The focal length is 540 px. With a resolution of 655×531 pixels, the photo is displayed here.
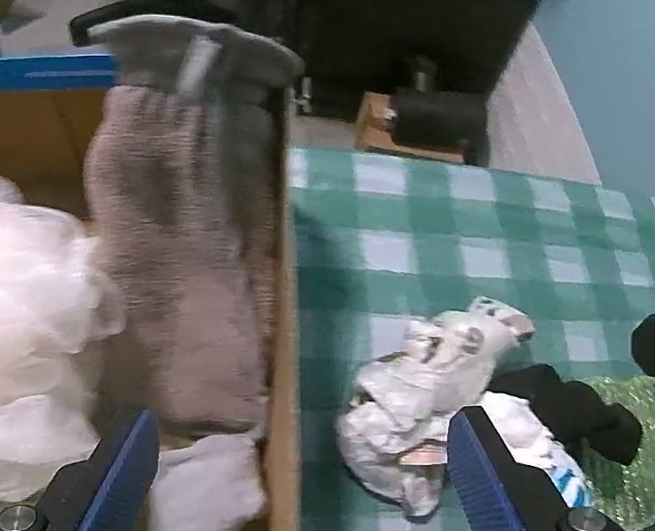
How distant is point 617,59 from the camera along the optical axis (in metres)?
0.758

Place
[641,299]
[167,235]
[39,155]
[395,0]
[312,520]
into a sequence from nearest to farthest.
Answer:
[167,235]
[312,520]
[39,155]
[641,299]
[395,0]

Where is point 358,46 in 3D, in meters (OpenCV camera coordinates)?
(0.074, -0.488, 1.123)

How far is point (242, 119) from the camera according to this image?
0.224m

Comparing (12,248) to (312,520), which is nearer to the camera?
(12,248)

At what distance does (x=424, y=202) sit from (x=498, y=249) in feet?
0.207

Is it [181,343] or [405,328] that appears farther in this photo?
[405,328]

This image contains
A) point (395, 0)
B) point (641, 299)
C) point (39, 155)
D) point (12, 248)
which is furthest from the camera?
point (395, 0)

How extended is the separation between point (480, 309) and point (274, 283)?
0.459ft

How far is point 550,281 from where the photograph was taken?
1.193 ft

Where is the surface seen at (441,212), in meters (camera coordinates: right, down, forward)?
(0.081, -0.038, 0.373)

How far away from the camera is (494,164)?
4.047ft

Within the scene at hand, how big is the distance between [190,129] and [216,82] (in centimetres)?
2.4

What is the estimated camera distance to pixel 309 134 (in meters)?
1.314

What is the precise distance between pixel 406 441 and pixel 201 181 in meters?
0.165

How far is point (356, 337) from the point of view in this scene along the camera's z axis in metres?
0.320

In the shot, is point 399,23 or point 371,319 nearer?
point 371,319

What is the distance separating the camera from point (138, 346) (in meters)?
0.249

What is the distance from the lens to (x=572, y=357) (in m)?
0.338

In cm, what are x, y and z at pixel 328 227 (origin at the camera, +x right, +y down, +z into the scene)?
(0.1, -2.5, 35.2)

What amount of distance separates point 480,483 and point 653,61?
0.823 metres

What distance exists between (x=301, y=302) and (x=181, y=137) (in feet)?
0.456

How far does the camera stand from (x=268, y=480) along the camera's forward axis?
9.29 inches
